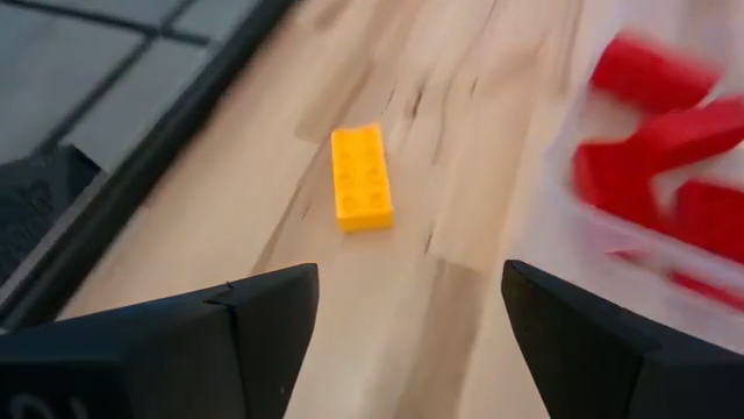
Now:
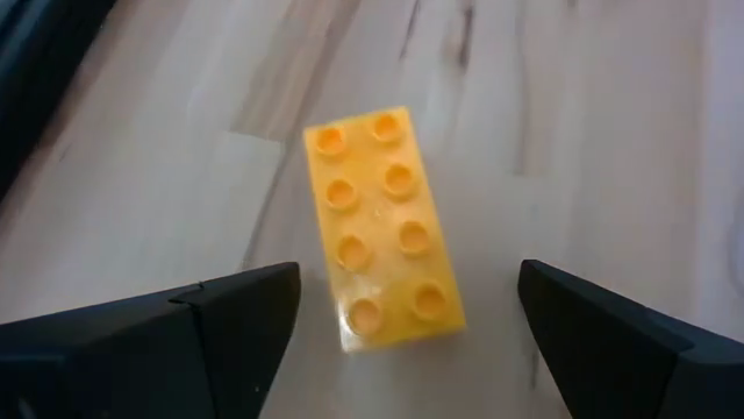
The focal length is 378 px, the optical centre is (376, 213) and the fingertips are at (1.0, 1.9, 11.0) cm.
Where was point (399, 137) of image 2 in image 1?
[374, 138]
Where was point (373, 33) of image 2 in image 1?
[370, 99]
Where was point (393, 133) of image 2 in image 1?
[371, 136]
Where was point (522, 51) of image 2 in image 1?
[443, 112]
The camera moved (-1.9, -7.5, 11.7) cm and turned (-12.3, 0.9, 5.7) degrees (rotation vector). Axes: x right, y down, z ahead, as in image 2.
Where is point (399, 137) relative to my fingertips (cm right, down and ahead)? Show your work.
Same point in image 1: (374, 138)
Lens distortion: small
Without the rotation = (374, 138) rotated by (12.3, -0.9, -5.7) degrees = (356, 49)
Shift in y = 49 − 137 = -88 px
Pixels from centre = 49 − 213 = -164 px
Depth = (focal length × move down − pixels from centre × move ahead) / shift = (378 × (-7.5) − (-164) × 11.7) / (-88) = (-2835 − (-1918.8)) / (-88) = -916.2 / (-88) = 10.4 cm
Right of the camera = (x − centre x) × depth / focal length = (399 − 376) × 10.4 / 378 = 0.6 cm
Down from the camera = (y − centre y) × depth / focal length = (137 − 213) × 10.4 / 378 = -2.1 cm
From the fingertips = (right, down, depth) − fingertips = (0.6, -2.1, 10.4) − (1.0, 1.9, 11.0) = (-0.4, -4.0, -0.6) cm
Would the fingertips close on that exact spot? no
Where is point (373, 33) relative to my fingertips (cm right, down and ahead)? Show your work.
Same point in image 1: (370, 99)
Lens distortion: small
Without the rotation = (370, 99) rotated by (12.3, -0.9, -5.7) degrees = (347, 4)
Shift in y = 4 − 33 = -29 px
Pixels from centre = 4 − 213 = -209 px
Depth = (focal length × move down − pixels from centre × move ahead) / shift = (378 × (-7.5) − (-209) × 11.7) / (-29) = (-2835 − (-2445.3)) / (-29) = -389.7 / (-29) = 13.4 cm
Right of the camera = (x − centre x) × depth / focal length = (373 − 376) × 13.4 / 378 = -0.1 cm
Down from the camera = (y − centre y) × depth / focal length = (33 − 213) × 13.4 / 378 = -6.4 cm
From the fingertips = (right, down, depth) − fingertips = (-0.1, -6.4, 13.4) − (1.0, 1.9, 11.0) = (-1.1, -8.3, 2.4) cm
Would the fingertips close on that exact spot? no
